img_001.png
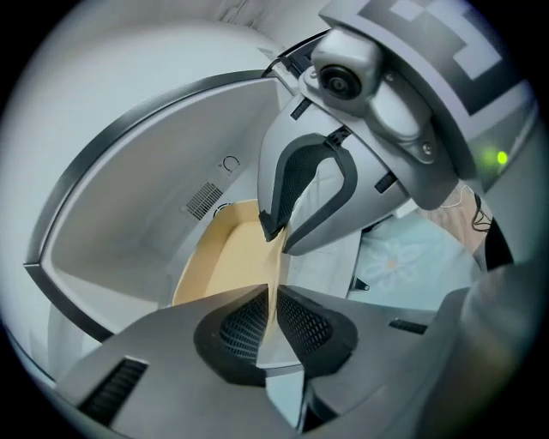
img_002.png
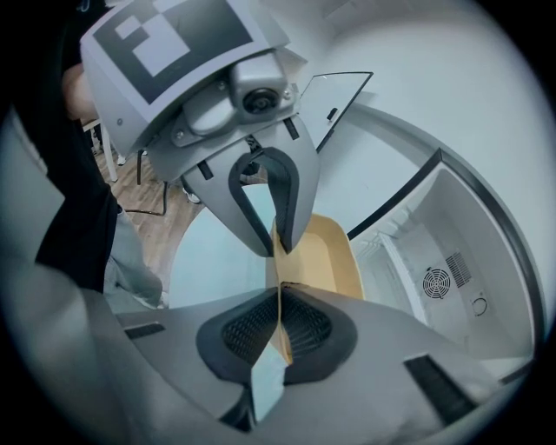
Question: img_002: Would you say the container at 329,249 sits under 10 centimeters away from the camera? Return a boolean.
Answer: false

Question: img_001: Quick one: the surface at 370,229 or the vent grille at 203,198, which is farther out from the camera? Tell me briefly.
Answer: I think the surface at 370,229.

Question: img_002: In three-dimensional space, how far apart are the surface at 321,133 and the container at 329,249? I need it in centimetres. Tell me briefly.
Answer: Estimated: 109.9 centimeters.

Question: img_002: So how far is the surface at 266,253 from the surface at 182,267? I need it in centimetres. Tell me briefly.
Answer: Approximately 27.8 centimeters.

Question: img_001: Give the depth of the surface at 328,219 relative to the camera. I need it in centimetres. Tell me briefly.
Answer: 9.7 centimeters or so.

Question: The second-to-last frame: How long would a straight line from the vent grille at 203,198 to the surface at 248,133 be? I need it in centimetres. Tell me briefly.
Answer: Just about 18.7 centimeters.

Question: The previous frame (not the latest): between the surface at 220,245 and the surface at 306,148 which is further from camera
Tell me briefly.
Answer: That would be the surface at 220,245.

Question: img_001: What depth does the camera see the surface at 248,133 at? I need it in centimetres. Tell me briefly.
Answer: 27.3 centimeters or so.

